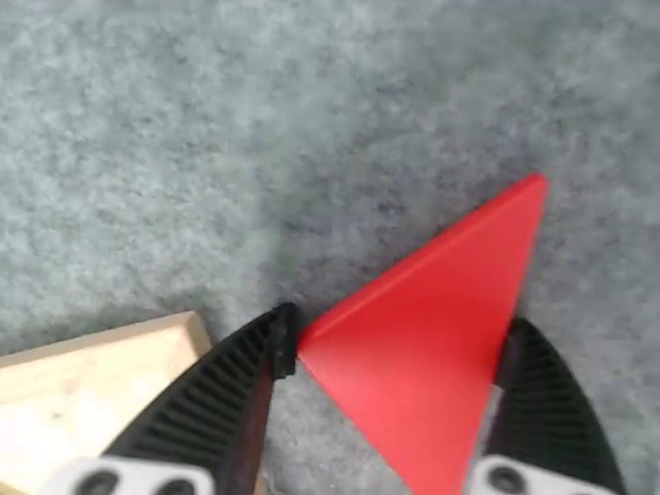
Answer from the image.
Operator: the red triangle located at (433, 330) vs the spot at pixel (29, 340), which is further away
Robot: The spot at pixel (29, 340)
